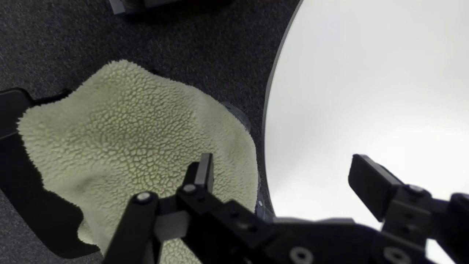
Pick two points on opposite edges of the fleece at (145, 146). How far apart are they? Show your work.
Physical size ≈ 24.8 cm
Edges: (41, 177), (238, 120)
Size in pixels = √((238 − 41)² + (177 − 120)²) = 205 px
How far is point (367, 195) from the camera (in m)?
0.136
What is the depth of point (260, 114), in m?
1.308
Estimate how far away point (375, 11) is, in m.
0.499
